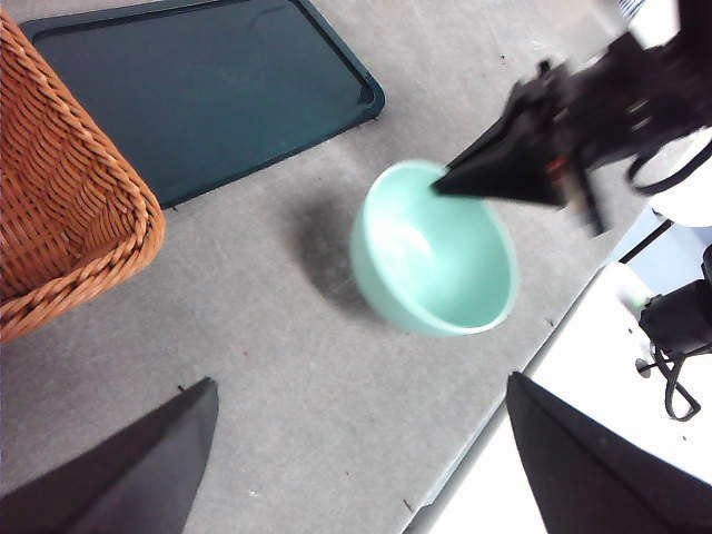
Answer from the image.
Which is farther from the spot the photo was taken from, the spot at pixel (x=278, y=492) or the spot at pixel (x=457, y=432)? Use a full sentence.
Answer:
Of the pair the spot at pixel (x=278, y=492) and the spot at pixel (x=457, y=432), the one farther out is the spot at pixel (x=457, y=432).
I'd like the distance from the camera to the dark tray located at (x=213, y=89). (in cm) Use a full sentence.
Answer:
The estimated depth of the dark tray located at (x=213, y=89) from the camera is 39.9cm.
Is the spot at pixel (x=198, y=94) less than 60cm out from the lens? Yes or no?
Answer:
yes
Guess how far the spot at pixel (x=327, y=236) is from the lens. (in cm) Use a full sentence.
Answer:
From the viewpoint of this photo, the spot at pixel (x=327, y=236) is 38.9cm away.
